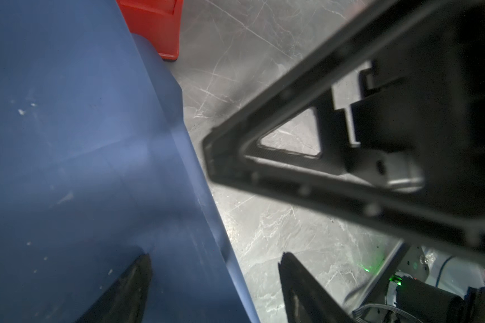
**How far does the hand have to reach forward to get level with the red tape dispenser seen at (150,6)? Answer in mm.**
About 92 millimeters

**What's the left-right separation from the fingertips to the red tape dispenser seen at (150,6)? Answer in mm.**
Left 42 millimeters

